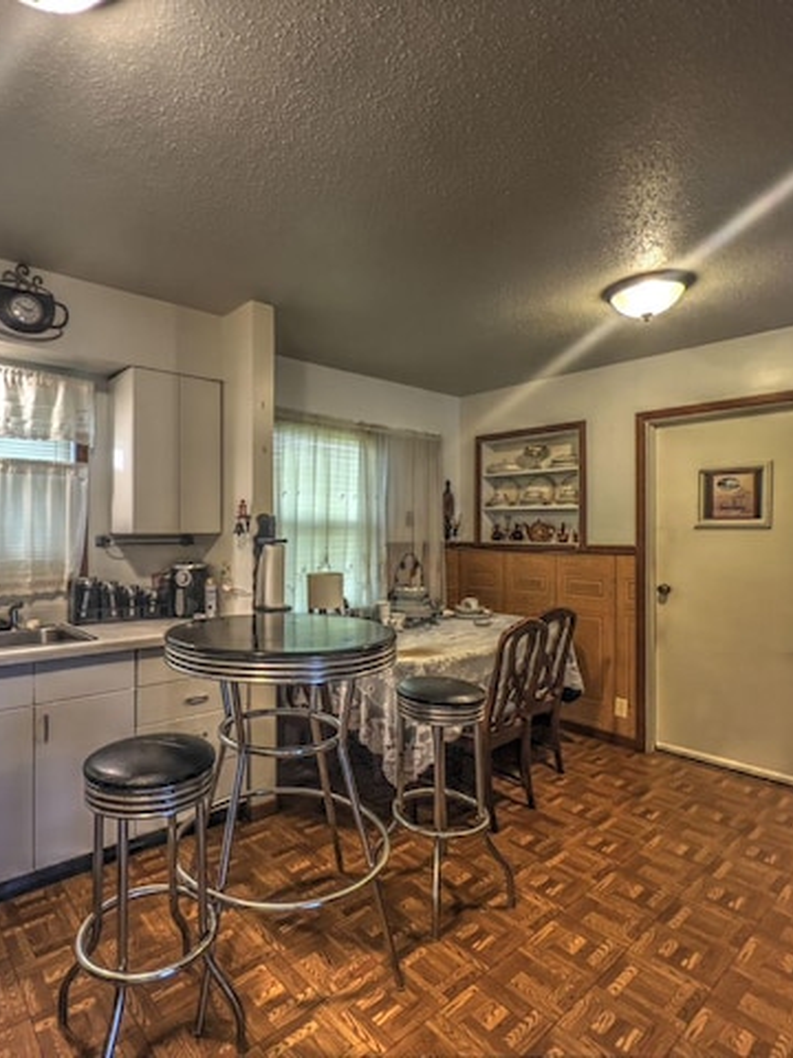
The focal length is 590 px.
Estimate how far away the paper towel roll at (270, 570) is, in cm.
244.9
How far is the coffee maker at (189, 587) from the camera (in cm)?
295.9
